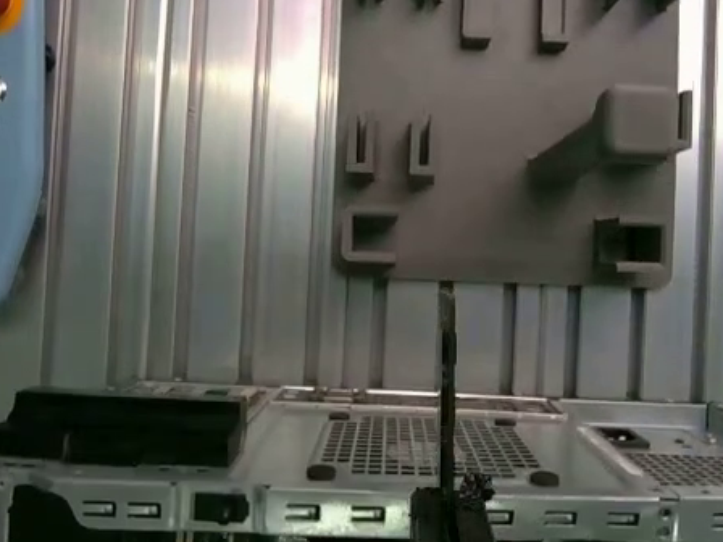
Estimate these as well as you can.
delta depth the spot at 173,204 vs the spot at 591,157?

11.3cm

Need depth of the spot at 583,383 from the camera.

38.5cm

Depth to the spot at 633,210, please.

37.6cm

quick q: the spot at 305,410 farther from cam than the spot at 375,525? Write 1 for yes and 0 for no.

1

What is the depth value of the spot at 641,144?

23.9cm

